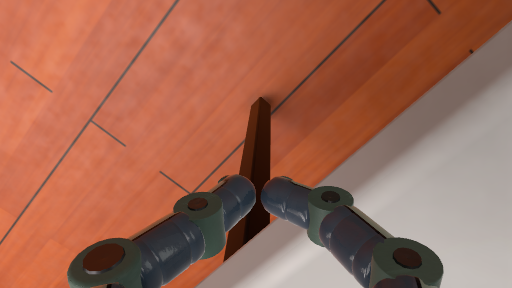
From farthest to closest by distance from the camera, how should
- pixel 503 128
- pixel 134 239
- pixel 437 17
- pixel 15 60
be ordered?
pixel 15 60 → pixel 437 17 → pixel 503 128 → pixel 134 239

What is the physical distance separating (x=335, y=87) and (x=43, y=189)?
1019 mm

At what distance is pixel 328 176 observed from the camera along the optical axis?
19.9 centimetres

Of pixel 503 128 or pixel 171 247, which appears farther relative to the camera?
pixel 503 128

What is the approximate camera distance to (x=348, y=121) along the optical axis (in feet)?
3.168

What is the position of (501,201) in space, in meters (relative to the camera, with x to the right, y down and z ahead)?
(0.116, 0.027, 0.155)

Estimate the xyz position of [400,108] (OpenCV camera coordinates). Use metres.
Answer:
(0.416, -0.102, 0.942)

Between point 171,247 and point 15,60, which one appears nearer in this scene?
point 171,247

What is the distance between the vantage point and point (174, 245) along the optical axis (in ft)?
0.218

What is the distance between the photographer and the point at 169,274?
0.066 m

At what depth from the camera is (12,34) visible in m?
0.901

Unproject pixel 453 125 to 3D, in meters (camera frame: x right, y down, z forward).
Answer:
(0.088, -0.008, 0.146)

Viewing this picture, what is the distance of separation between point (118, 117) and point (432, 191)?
981 mm

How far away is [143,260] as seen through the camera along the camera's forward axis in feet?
0.204

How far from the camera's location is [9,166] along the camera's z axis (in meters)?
1.084

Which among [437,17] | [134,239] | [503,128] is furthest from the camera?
[437,17]

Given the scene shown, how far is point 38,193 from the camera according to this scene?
1.125 m

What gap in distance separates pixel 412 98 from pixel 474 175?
863 millimetres

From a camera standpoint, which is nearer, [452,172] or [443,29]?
[452,172]

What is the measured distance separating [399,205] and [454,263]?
50 millimetres

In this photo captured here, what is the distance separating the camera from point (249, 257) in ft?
0.685

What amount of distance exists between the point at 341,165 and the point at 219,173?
2.902 feet

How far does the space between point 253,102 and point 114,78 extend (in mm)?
405
